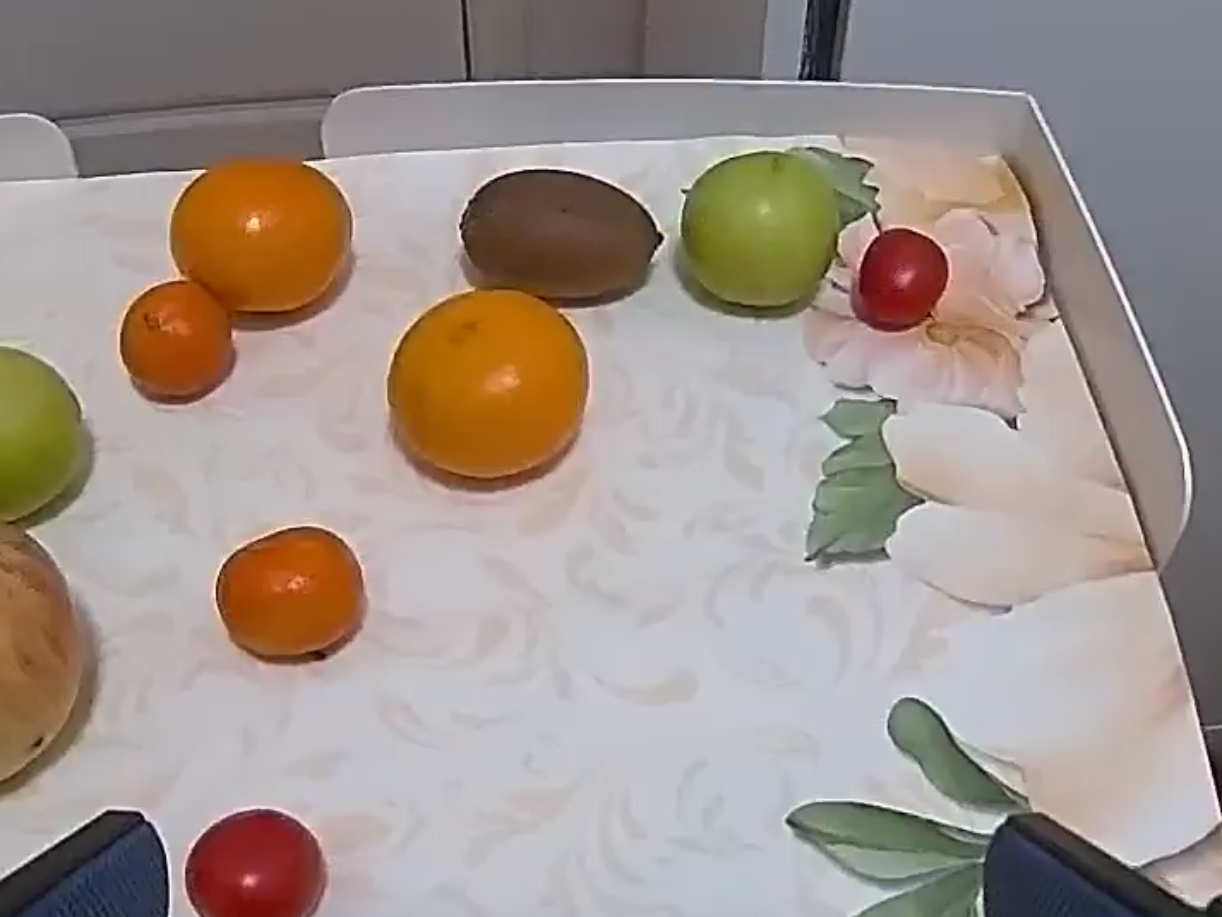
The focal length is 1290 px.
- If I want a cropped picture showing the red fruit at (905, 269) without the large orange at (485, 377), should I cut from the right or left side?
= left
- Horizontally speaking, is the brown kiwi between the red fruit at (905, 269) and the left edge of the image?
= yes
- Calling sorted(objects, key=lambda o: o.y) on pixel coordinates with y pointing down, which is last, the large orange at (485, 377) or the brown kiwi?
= the large orange
